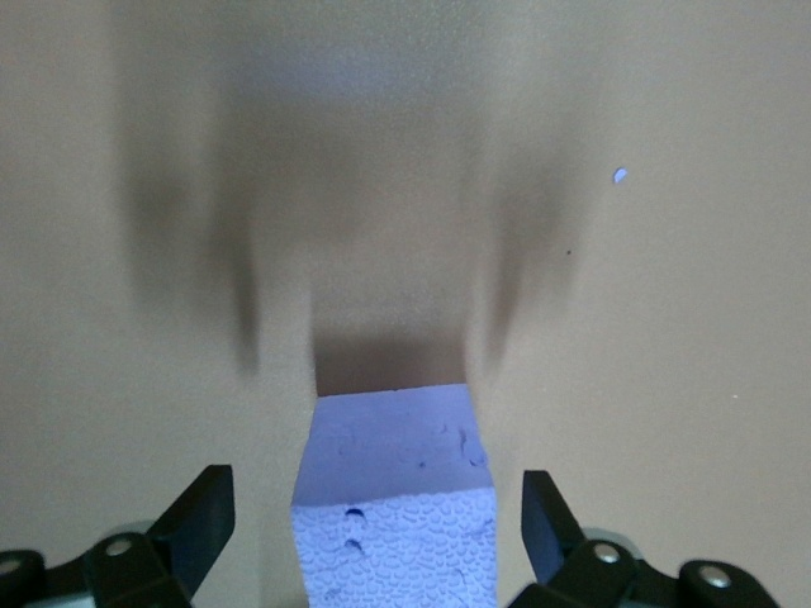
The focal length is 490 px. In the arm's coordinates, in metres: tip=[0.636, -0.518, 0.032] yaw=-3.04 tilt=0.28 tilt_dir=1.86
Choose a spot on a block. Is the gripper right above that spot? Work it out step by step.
Block: pixel (393, 512)
Where the gripper would land: (378, 495)
Offset right in the picture ≈ 0.005 m
Offset up in the picture ≈ 0.019 m (measured in the arm's xy plane; from this camera angle, the point appears below the landing spot)
Picture right, in the arm's axes = (cos(yaw), sin(yaw)) = (cos(-3.04), sin(-3.04)) = (-0.995, -0.101)
Picture up, in the arm's axes = (-sin(yaw), cos(yaw)) = (0.101, -0.995)
Move = offset right × picture right + offset up × picture up = 0.005 × (-0.995, -0.101) + 0.019 × (0.101, -0.995) = (-0.003, -0.019) m
Target = tip + move = (0.636, -0.518) + (-0.003, -0.019) = (0.633, -0.537) m
Distance to move = √((-0.003)² + (-0.019)²) = 0.019 m
Lined up (within 0.02 m)? 0.019 < 0.02, so yes
